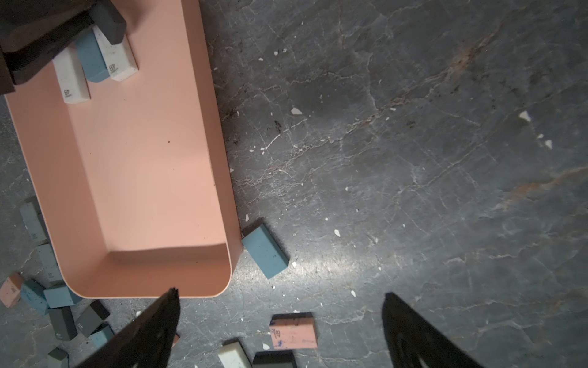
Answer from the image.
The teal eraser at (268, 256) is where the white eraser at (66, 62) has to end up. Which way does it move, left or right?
right
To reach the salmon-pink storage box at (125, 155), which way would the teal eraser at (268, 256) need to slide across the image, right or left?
left
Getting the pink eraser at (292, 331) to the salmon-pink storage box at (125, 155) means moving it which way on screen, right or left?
left
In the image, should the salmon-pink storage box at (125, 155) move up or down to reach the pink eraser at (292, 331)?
down
